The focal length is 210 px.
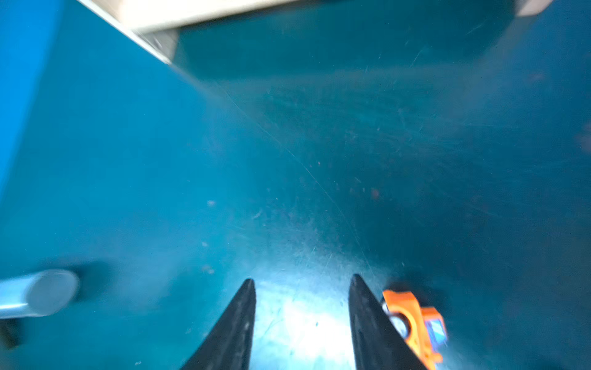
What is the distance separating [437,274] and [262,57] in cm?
25.5

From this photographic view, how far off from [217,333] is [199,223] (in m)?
0.182

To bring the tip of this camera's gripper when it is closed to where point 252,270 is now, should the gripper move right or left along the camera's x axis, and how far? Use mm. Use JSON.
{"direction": "left", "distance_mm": 41}

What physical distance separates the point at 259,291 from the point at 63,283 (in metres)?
0.267

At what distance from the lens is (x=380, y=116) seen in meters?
0.181

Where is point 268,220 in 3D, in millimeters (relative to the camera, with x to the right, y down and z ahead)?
(-27, 45, 199)

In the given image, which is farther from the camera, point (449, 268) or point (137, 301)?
point (137, 301)

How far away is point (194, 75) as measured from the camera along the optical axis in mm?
274

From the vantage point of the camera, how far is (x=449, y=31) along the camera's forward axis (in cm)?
17.4

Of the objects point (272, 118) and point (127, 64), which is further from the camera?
point (127, 64)

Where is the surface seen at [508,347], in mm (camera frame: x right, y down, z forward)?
(131, 103, 128)

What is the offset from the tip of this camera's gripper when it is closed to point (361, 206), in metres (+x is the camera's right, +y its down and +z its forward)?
(0.055, -0.022, 0.078)

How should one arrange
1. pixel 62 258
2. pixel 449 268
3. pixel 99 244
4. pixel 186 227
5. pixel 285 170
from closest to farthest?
pixel 449 268 < pixel 285 170 < pixel 186 227 < pixel 99 244 < pixel 62 258

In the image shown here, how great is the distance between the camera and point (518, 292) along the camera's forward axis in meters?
0.131

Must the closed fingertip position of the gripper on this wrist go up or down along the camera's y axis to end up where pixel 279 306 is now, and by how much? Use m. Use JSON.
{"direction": "down", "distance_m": 0.060}

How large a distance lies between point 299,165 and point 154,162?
20.1 centimetres

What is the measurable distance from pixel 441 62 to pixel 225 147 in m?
0.218

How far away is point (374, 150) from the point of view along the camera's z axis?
0.177 m

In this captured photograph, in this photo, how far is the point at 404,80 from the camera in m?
0.180

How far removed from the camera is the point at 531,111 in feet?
0.477

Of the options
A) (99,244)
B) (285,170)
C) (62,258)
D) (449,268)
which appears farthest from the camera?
(62,258)

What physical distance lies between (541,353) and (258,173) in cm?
22.8

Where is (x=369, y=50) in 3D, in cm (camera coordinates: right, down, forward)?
(6.8, -10.6, 19.6)

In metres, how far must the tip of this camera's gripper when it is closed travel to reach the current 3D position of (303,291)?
0.094

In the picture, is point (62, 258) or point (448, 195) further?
point (62, 258)

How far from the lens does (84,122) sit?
13.60 inches

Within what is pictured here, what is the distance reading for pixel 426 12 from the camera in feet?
0.603
